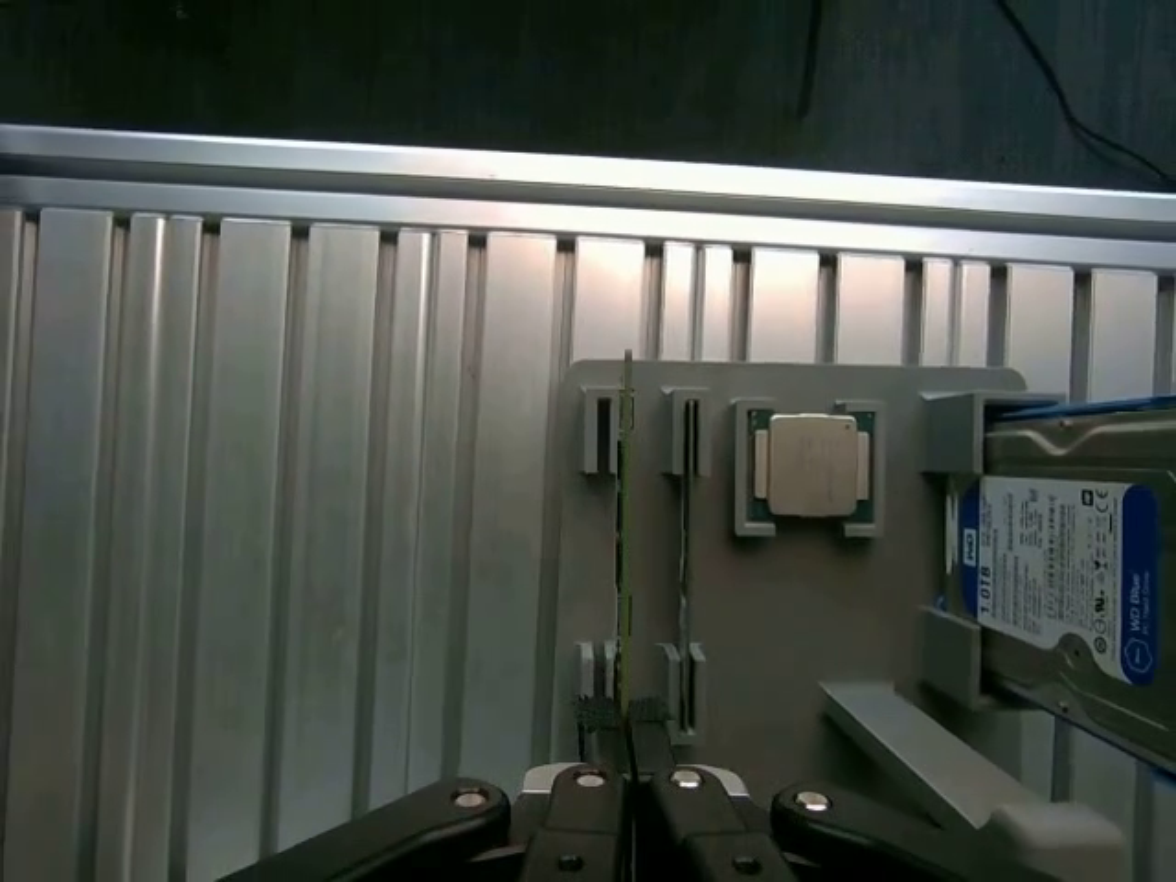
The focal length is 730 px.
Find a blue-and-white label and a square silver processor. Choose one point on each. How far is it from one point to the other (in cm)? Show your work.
Blue-and-white label: pixel (1059, 555), depth: about 24.2 cm
Square silver processor: pixel (814, 460), depth: about 30.5 cm
Difference across the image: about 7.1 cm
Depth difference = 30.5 - 24.2 = 6.3 cm
Distance = sqrt(difference across the image^2 + depth difference^2) = sqrt(7.1^2 + 6.3^2) = 9.5 cm
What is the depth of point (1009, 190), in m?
0.333
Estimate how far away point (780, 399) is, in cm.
31.9
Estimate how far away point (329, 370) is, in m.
0.322
